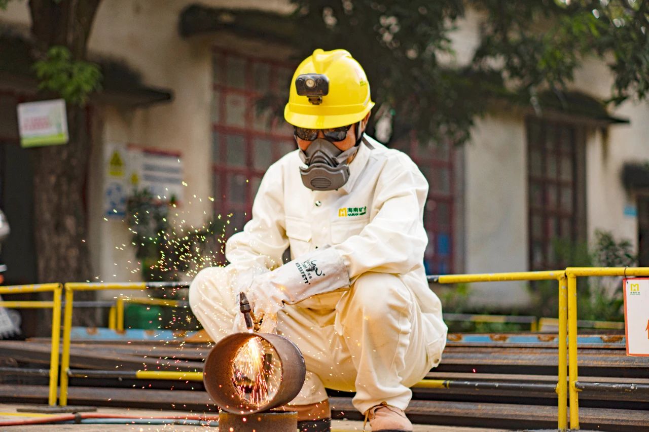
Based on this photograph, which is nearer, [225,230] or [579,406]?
[579,406]

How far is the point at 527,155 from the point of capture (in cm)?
3841

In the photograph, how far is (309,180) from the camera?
26.4 ft

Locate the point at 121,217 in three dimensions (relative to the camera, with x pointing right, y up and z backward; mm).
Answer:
(-2587, -19, -25219)

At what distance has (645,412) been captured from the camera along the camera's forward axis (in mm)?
8812

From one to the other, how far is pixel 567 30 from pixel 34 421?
15150mm

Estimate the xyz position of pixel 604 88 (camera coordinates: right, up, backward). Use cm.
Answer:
(580, 265, -4109)

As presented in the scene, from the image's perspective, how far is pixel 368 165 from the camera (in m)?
8.46

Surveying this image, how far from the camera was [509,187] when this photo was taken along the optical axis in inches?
1463

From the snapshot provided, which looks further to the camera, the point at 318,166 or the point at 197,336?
the point at 197,336

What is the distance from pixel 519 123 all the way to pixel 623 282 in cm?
2908

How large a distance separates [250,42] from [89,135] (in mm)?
3075

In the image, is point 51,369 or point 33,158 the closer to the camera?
point 51,369

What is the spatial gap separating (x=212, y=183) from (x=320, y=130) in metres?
19.2

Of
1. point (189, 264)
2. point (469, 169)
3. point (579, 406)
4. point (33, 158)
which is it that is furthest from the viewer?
point (469, 169)

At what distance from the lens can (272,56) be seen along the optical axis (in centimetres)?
2855

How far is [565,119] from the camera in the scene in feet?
126

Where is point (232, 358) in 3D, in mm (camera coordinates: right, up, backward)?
(-342, -533, -7406)

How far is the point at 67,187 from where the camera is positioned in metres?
20.7

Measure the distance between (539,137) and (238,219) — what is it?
12767 mm

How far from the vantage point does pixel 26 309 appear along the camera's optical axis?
2394 cm

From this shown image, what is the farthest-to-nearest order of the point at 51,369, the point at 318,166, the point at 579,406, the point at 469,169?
the point at 469,169
the point at 51,369
the point at 579,406
the point at 318,166

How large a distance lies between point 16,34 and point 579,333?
37.8ft
